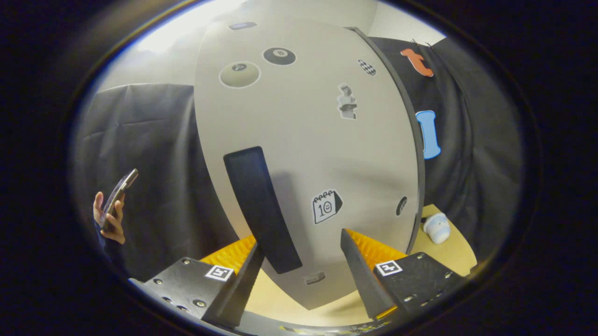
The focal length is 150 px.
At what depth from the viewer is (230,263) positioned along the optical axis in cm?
8.6

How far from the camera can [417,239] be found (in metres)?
0.487

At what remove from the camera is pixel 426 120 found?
1.915 feet

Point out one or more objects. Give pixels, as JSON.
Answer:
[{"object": "long black handle", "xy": [262, 210]}, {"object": "pale grey flat-fronted cabinet door", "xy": [299, 140]}, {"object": "light wooden tabletop", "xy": [455, 254]}, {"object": "phone", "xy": [119, 191]}]

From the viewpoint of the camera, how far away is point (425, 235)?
0.490 metres

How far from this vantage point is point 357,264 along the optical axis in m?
0.095

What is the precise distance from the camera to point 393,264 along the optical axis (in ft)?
0.226
